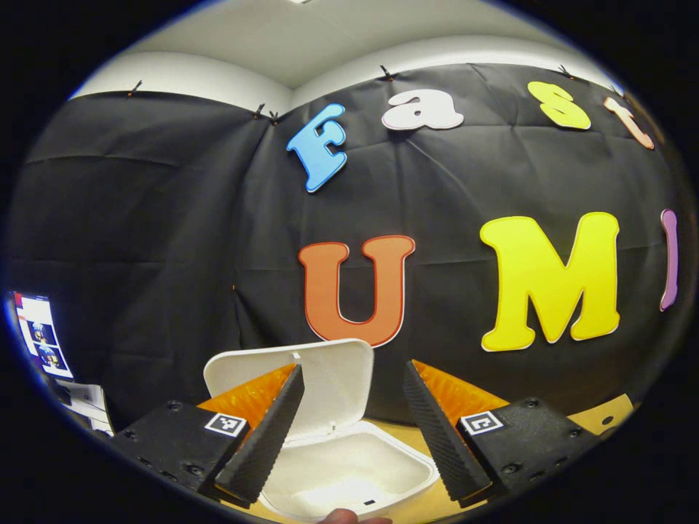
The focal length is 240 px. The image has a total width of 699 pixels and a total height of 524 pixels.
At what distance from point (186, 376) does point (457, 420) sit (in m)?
0.82

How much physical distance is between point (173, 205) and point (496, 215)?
0.89 meters

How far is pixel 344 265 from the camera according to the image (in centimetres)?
56.2

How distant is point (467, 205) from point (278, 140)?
29.65 inches

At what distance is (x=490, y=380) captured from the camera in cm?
35.9

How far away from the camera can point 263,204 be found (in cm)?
71.5

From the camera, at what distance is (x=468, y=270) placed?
41.3 centimetres

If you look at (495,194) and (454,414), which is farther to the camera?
(495,194)

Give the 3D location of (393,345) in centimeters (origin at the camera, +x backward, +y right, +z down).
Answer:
(-47.8, 9.6, 21.0)

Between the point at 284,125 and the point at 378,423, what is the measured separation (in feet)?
3.98

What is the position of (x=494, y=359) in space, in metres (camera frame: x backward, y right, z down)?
(-0.364, 0.289, 0.221)

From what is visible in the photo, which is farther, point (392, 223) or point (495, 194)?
point (392, 223)

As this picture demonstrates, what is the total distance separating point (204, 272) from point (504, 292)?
80.5 centimetres

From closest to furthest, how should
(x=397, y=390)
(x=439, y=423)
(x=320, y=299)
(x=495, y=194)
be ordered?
(x=439, y=423) → (x=495, y=194) → (x=397, y=390) → (x=320, y=299)

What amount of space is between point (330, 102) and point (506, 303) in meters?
0.90

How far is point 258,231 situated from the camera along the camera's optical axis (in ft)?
2.28

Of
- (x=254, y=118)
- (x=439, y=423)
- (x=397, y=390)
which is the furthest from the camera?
(x=254, y=118)

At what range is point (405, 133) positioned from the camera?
521 millimetres

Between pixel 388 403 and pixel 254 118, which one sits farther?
pixel 254 118

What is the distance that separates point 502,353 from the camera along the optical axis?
0.36 m

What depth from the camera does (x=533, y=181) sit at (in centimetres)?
35.3

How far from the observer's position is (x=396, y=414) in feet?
1.50

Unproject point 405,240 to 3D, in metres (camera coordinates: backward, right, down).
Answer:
(-0.489, 0.121, -0.053)
